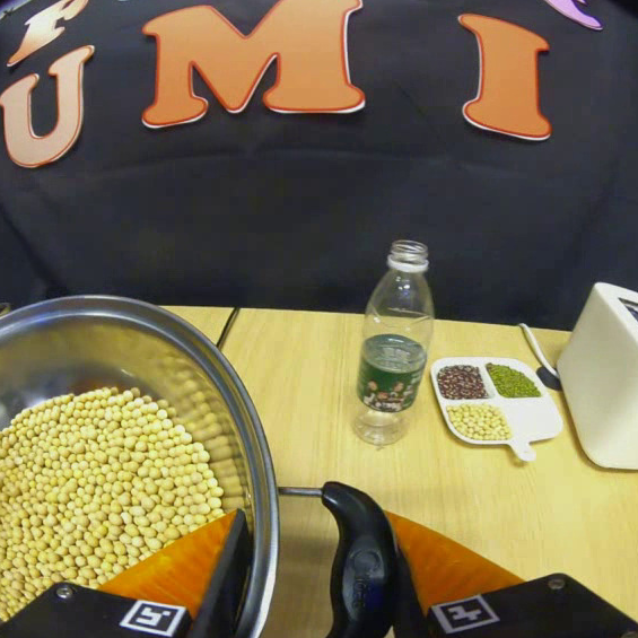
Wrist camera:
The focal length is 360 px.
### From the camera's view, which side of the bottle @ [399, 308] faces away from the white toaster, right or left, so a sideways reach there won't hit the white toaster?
left

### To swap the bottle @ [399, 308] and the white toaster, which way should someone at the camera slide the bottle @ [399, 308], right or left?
right

